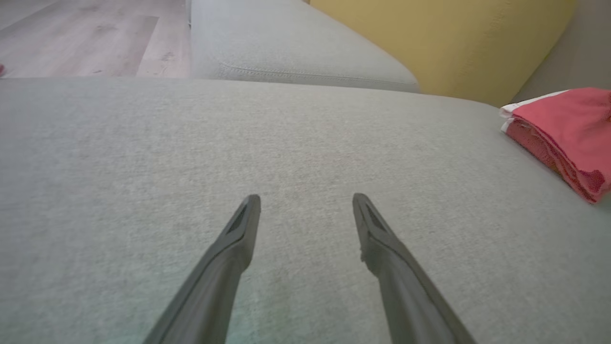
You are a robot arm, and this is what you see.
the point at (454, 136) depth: 275 mm
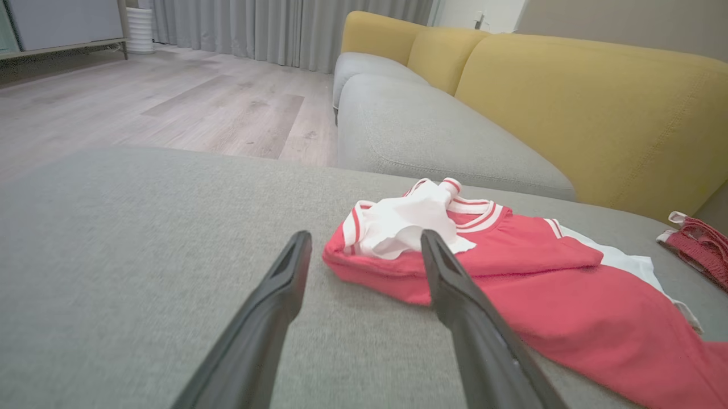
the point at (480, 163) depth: 629 mm
